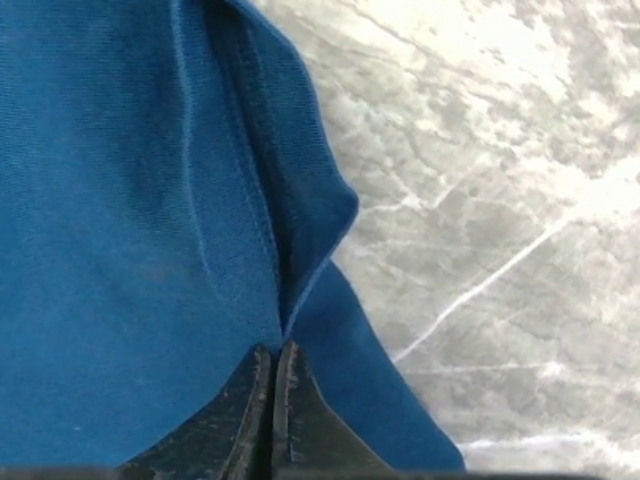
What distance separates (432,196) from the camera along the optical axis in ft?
0.597

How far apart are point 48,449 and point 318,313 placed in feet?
0.285

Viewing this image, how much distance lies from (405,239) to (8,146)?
0.109 meters

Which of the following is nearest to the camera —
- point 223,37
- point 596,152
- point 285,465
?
point 285,465

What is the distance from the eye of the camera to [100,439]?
0.174 meters

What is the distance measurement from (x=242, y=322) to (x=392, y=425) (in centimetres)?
6.2

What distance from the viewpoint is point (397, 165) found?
0.583 ft

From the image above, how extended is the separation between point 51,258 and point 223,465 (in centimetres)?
10.3

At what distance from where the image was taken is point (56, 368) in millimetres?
166

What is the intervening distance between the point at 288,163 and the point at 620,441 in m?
0.159

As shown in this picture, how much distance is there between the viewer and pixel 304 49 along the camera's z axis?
165 millimetres

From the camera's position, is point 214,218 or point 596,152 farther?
point 596,152

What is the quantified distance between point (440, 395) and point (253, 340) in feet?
0.232

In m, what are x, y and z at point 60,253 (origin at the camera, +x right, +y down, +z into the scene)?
(-0.068, 0.004, 0.159)

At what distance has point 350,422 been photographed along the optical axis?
0.187 metres

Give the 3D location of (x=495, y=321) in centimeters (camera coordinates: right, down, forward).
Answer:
(5.5, 2.6, 19.7)

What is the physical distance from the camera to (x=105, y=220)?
6.26 inches

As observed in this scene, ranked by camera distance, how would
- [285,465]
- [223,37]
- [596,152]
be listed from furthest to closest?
[596,152]
[223,37]
[285,465]

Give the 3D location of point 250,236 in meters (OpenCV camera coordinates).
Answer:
(-0.018, -0.001, 0.159)

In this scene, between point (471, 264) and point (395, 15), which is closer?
point (395, 15)

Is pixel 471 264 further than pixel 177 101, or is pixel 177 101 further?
pixel 471 264

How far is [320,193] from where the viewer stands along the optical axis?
0.160 meters

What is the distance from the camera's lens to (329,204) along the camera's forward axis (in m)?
0.161
